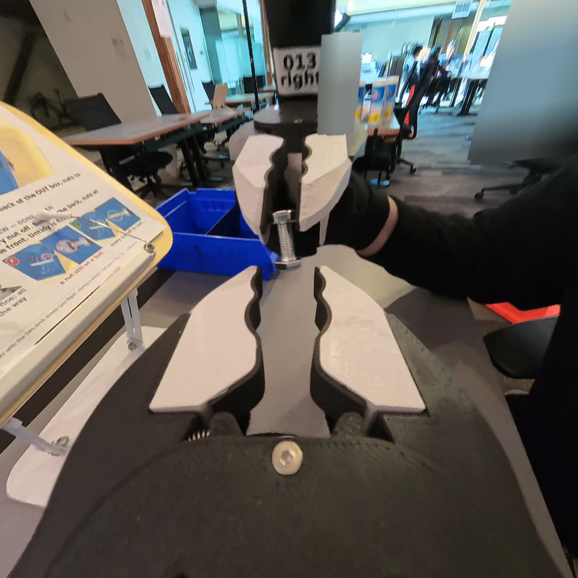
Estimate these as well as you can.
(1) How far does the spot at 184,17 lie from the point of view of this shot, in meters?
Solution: 4.957 meters.
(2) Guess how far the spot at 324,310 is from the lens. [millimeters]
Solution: 96 millimeters.
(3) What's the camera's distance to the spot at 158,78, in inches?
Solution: 192.5 inches.
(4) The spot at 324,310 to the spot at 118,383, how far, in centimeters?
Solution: 7.0 centimeters.
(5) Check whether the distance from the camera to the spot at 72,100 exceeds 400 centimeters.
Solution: No.
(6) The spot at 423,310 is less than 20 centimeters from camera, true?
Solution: No.
